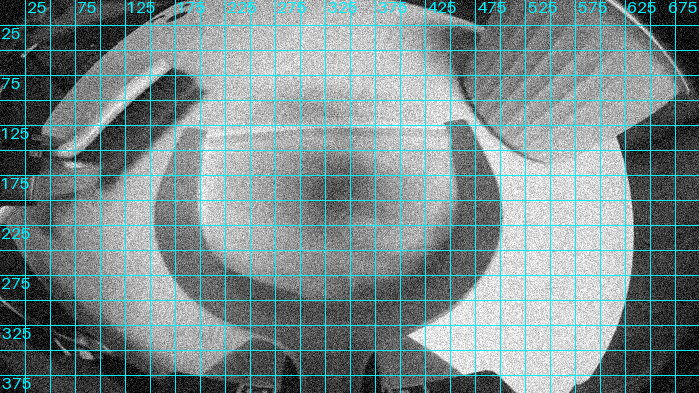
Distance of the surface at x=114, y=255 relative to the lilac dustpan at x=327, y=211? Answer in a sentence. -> Between the lilac dustpan at x=327, y=211 and the surface at x=114, y=255, the distance is 22.0 cm.
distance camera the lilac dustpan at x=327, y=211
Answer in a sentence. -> From the viewpoint of this photo, the lilac dustpan at x=327, y=211 is 16.8 cm away.
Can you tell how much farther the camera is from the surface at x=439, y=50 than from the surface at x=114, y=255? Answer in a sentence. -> From the viewpoint, the surface at x=439, y=50 is farther than the surface at x=114, y=255 by approximately 12.5 cm.
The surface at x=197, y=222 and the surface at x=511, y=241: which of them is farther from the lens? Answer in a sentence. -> When the surface at x=197, y=222 and the surface at x=511, y=241 are compared by camera distance, the farther is the surface at x=511, y=241.
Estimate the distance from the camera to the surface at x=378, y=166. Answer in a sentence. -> From where the picture was taken, the surface at x=378, y=166 is about 17.1 cm away.
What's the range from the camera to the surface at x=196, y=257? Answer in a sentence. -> The surface at x=196, y=257 is at a depth of 13.3 cm.
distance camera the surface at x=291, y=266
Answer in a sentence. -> The range from the camera to the surface at x=291, y=266 is 15.6 cm.
